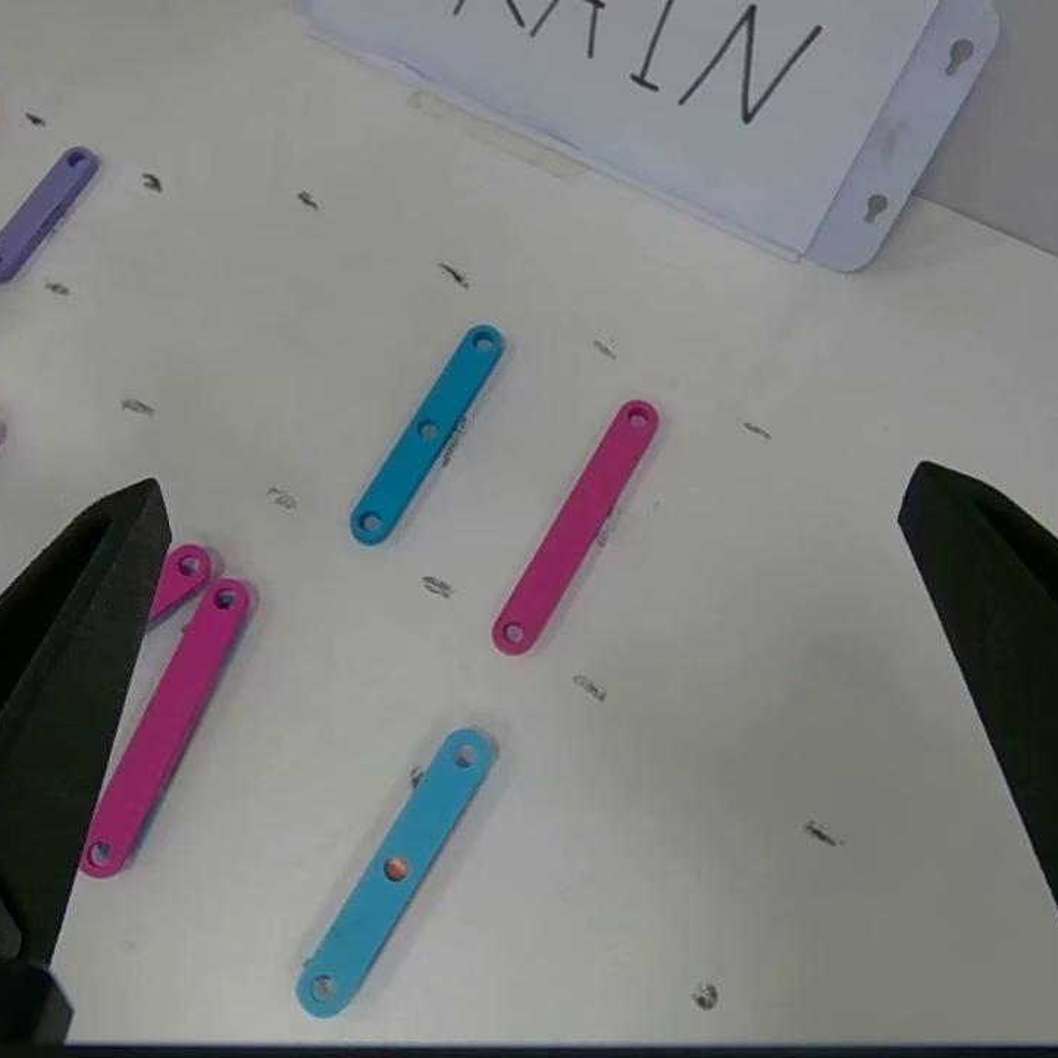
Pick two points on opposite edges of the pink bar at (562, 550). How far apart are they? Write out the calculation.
Physical size ~ 13.0 cm
Edge pixels: (504, 653), (647, 403)
Size in pixels = sqrt((647 - 504)**2 + (653 - 403)**2) = 288 px
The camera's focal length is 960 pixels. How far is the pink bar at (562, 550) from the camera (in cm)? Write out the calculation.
Depth = focal length * physical size / size in pixels = 960 * 13.0 / 288 = 43.3 cm
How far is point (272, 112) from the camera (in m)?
0.508
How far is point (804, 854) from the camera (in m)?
0.366
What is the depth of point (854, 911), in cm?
35.8
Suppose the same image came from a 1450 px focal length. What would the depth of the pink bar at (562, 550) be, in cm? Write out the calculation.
Depth = focal length * physical size / size in pixels = 1450 * 13.0 / 288 = 65.5 cm
